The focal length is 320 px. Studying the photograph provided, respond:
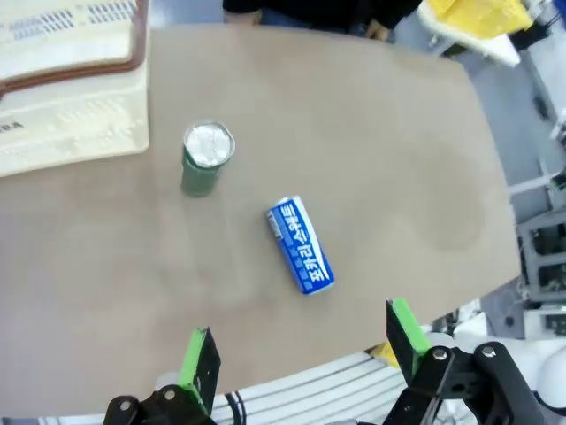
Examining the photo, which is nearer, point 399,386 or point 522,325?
point 399,386

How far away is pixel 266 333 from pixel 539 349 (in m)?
0.567

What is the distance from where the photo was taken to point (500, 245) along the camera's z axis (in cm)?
64.6

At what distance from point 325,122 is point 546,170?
11.796 feet

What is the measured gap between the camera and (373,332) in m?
0.488

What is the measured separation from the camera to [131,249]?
39.3 centimetres

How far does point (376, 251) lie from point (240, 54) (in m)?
0.412

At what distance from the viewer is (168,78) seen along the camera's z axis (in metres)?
0.454

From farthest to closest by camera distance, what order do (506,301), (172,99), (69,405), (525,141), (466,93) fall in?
1. (525,141)
2. (506,301)
3. (466,93)
4. (172,99)
5. (69,405)

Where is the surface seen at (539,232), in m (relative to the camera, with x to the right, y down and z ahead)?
(2.209, 0.128, 2.149)

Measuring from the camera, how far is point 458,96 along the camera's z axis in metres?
0.701

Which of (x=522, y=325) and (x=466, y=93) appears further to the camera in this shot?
(x=522, y=325)

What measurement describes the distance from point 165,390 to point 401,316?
95mm

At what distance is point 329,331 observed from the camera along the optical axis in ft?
1.519

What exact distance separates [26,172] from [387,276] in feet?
1.947

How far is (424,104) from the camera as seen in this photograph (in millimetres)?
641

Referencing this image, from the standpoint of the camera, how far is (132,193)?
1.334 ft

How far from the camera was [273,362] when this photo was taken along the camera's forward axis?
42.6 centimetres

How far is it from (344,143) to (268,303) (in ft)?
0.970

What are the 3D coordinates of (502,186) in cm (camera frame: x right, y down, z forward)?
(57.1, -8.2, 69.9)

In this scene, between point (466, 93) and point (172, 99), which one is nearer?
point (172, 99)

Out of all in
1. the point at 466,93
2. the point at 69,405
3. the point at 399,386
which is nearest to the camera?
the point at 69,405

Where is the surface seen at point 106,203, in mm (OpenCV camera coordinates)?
(-242, -20, 391)
